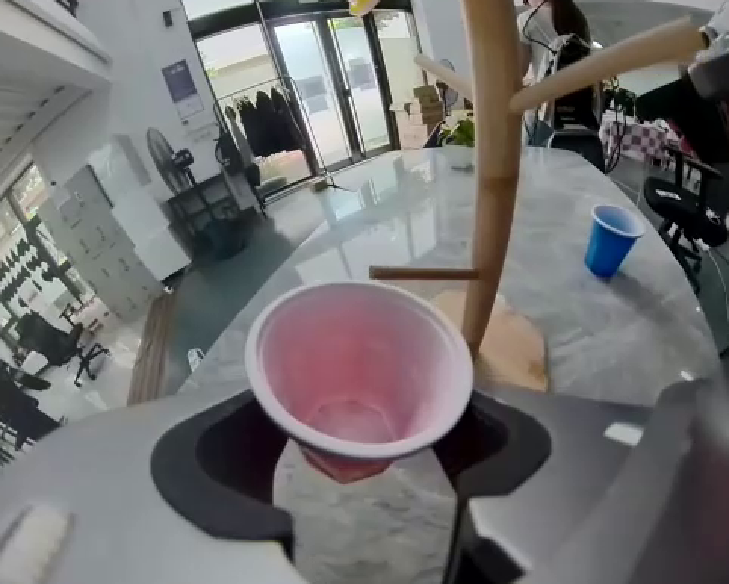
The extra depth of point <241, 282> over point <533, 253> is 1.53 m.
Point <244, 203> has a depth from the camera of 2.64 m.
Point <350, 212> has a depth from the camera of 0.50 m.
In camera coordinates, point <297, 304> has a depth of 0.07 m.
The camera's distance to point <445, 100> comes out to 3.07 m.
The distance from the camera to point <289, 233> is 2.20 m.
Point <297, 304> lies at a distance from point <533, 253> of about 0.35 m.
